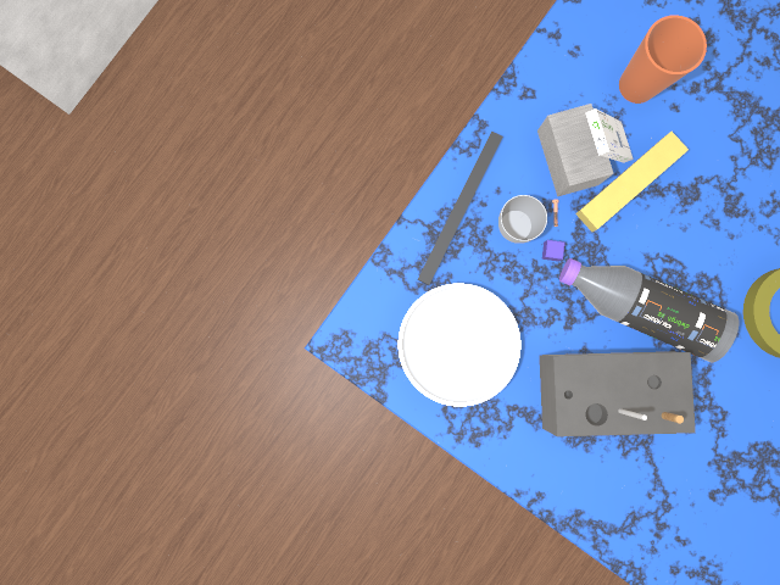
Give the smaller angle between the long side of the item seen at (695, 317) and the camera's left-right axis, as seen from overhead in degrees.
Around 24°.
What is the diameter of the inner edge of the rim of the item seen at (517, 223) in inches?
Around 2.0 inches.
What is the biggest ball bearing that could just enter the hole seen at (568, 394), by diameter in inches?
Around 0.4 inches.
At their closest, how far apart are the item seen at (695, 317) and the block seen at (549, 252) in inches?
Around 0.2 inches.
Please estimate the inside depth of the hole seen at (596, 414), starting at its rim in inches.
Around 0.8 inches.
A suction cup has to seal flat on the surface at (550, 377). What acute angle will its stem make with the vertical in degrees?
Around 88°.
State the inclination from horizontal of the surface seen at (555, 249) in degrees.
Around 0°.
